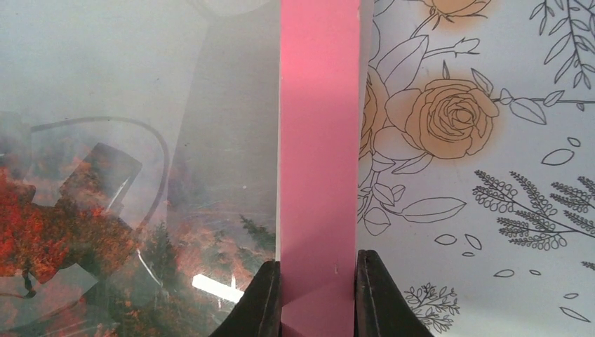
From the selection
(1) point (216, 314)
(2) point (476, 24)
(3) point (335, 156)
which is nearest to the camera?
(3) point (335, 156)

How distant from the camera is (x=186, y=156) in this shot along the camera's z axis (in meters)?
0.109

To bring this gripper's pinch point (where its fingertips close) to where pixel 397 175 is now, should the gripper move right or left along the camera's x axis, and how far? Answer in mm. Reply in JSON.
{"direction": "right", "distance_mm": 32}

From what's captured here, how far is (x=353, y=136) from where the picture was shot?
7.4 cm

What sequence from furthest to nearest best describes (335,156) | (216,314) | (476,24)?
1. (216,314)
2. (476,24)
3. (335,156)

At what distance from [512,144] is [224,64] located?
0.098m

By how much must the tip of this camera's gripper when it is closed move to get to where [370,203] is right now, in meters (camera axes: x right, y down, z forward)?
(0.023, -0.023, 0.009)

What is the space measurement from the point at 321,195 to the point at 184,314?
8.3cm

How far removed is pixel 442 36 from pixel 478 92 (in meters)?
0.021

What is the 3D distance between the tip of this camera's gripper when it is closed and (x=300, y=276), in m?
0.021

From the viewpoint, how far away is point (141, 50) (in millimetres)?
109

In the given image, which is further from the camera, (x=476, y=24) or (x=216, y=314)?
(x=216, y=314)

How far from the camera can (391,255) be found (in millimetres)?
105

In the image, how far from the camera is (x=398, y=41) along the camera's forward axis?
3.88 inches

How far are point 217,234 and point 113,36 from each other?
0.083m

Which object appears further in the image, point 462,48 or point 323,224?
point 462,48

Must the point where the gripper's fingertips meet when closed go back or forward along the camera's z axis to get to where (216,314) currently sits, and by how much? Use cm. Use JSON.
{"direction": "forward", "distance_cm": 2.1}

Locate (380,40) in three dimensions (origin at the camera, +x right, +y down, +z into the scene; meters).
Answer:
(0.027, -0.043, 0.099)

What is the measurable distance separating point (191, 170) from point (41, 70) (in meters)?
0.076

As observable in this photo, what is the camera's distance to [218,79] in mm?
105

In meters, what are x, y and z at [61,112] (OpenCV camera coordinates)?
(-0.094, -0.023, 0.118)

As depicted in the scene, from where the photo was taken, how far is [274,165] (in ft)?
0.346

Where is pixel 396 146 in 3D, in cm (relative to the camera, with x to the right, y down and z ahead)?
(3.3, -0.8, 10.1)

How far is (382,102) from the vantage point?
0.101 metres

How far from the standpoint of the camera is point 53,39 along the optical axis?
11.6cm

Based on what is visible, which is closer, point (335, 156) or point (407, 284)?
point (335, 156)

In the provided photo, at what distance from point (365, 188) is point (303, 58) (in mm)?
51
